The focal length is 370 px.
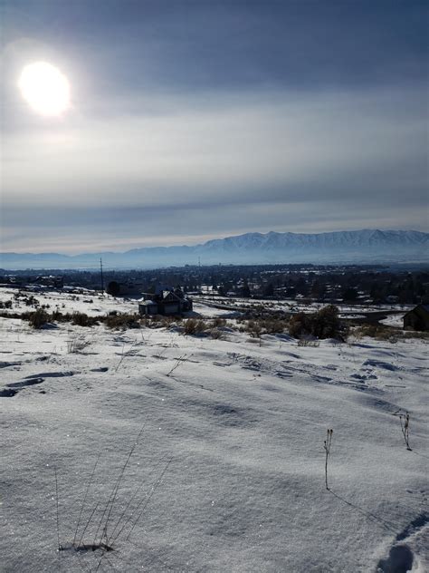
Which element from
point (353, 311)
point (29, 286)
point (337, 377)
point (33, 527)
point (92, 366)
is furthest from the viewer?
point (29, 286)

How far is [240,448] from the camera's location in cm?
262

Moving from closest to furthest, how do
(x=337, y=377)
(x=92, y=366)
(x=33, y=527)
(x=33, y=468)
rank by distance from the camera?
(x=33, y=527) < (x=33, y=468) < (x=92, y=366) < (x=337, y=377)

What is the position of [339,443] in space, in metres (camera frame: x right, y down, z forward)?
(0.99, 1.24, 2.90)

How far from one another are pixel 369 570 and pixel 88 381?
273 cm

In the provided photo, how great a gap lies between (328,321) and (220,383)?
7114mm

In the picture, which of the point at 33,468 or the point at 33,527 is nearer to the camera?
the point at 33,527

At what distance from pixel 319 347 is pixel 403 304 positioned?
67.1 metres

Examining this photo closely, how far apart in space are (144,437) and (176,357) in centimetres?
241

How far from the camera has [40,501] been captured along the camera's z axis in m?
1.85

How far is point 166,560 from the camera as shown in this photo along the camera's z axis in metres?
1.61

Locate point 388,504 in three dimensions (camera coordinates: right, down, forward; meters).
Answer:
(1.02, 1.27, 2.14)

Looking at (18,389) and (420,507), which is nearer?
(420,507)

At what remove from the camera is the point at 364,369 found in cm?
577

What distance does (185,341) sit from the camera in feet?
22.9

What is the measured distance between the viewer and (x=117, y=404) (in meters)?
3.05

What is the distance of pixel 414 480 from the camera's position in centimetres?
241

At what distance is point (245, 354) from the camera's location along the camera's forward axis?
19.0 ft

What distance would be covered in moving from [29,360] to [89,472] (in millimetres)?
2523

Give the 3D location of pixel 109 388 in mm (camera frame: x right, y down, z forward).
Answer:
(-977, 944, 3396)

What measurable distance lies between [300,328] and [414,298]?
233ft

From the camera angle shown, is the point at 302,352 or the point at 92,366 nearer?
the point at 92,366

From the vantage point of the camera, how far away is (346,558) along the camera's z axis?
174 cm
